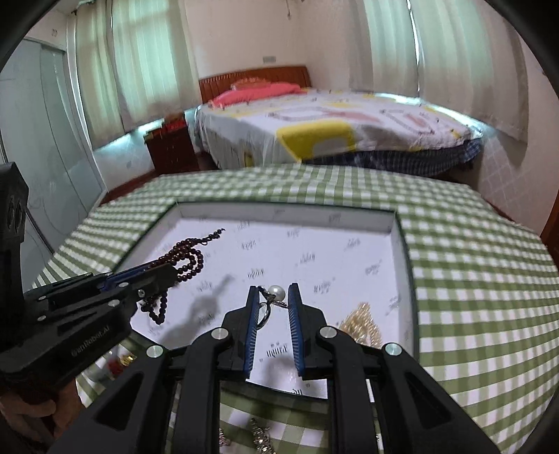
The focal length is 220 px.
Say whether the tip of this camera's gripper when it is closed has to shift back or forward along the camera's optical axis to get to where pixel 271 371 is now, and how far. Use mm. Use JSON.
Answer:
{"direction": "forward", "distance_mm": 19}

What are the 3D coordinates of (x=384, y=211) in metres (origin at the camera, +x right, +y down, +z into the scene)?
(0.135, -0.035, 0.233)

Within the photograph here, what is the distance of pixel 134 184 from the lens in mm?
2090

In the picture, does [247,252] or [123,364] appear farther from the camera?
[247,252]

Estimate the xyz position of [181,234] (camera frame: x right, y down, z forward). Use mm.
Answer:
(-137, -9, 305)

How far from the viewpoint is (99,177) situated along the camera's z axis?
1.82 meters

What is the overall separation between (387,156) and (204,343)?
2.332 ft

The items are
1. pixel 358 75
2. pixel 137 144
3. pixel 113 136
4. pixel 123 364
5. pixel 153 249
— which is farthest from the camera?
pixel 137 144

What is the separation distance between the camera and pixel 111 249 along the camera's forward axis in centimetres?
31.4

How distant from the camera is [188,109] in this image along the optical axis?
72.58 inches

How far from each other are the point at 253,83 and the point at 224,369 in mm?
2315

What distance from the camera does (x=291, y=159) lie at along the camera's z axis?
46.6cm

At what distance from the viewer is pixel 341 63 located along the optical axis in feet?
5.19

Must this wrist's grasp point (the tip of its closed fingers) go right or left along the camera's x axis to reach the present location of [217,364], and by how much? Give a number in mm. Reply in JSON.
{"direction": "left", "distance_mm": 21}

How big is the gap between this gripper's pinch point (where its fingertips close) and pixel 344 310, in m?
0.09

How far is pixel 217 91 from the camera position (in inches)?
74.27

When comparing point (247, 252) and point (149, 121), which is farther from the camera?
point (149, 121)

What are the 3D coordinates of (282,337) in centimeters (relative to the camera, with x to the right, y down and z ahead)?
(0.9, 8.3, 17.1)

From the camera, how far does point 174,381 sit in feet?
0.20

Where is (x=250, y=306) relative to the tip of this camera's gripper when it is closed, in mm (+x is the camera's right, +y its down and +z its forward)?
(-12, -4, -30)

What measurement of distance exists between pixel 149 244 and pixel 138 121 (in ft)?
7.29

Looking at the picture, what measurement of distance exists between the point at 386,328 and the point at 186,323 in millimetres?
188

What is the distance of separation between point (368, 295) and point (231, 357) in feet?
0.52

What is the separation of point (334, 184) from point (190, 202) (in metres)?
0.25

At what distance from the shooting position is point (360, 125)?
49.8 centimetres

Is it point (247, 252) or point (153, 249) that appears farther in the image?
point (153, 249)

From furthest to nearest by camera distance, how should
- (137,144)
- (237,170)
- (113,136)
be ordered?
(137,144) → (113,136) → (237,170)
